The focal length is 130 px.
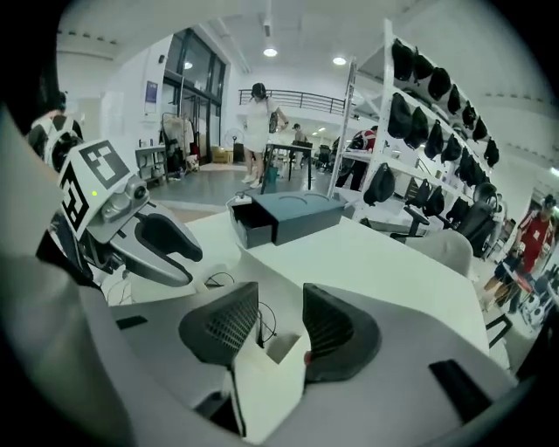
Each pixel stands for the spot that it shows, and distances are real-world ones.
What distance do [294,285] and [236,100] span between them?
6.130 metres

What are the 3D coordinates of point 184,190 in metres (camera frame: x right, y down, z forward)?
(-1.678, -0.495, 1.981)

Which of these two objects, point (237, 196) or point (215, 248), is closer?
point (215, 248)

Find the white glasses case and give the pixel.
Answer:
[261, 367]

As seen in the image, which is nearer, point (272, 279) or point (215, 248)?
point (272, 279)

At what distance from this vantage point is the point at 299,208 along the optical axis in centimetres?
32.4

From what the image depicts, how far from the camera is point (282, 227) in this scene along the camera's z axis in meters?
0.282

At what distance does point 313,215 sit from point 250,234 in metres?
0.158

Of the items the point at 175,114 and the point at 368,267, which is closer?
the point at 368,267

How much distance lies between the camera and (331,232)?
37.2 cm

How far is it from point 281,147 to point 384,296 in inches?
66.84

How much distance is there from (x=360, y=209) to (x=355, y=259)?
61.9cm

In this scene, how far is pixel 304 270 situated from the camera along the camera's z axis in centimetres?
24.7

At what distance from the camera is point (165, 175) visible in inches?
87.03

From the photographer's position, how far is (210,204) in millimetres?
1586

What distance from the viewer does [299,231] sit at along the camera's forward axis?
1.049 feet

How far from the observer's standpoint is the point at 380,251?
309mm

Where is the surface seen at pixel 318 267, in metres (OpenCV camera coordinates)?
(0.075, 0.098, 0.255)
